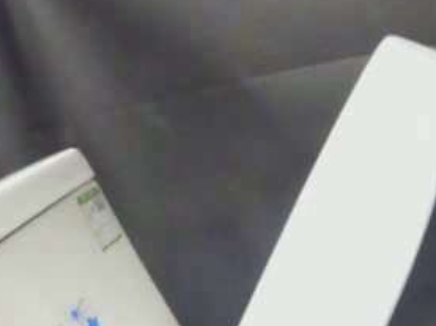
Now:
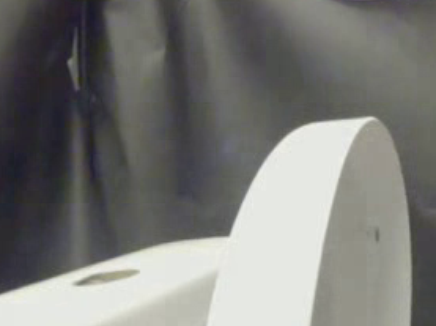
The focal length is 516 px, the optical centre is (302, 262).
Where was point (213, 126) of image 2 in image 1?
[47, 62]
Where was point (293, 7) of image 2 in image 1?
out of view
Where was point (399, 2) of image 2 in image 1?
out of view
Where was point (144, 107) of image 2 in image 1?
out of view
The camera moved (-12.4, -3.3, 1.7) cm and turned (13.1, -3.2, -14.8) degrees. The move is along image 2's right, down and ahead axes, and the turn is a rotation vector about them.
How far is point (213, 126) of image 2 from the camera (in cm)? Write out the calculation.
In image 1: (47, 62)
Lens distortion: too large to triangulate
Depth ≈ 63.0 cm
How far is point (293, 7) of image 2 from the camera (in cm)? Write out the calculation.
In image 1: out of view, so can't triangulate
Depth ≈ 57.3 cm
